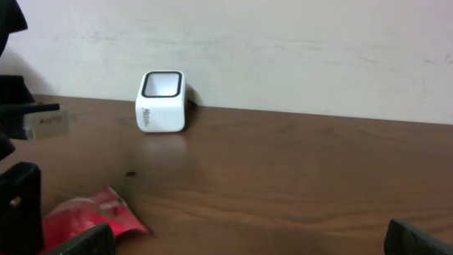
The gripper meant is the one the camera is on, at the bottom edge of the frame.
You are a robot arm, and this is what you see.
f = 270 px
What is the distance that the fingertips are from the white barcode scanner at (x=160, y=101)? Use a full sentence.
Answer: The gap from the gripper tips to the white barcode scanner at (x=160, y=101) is around 42.8 centimetres.
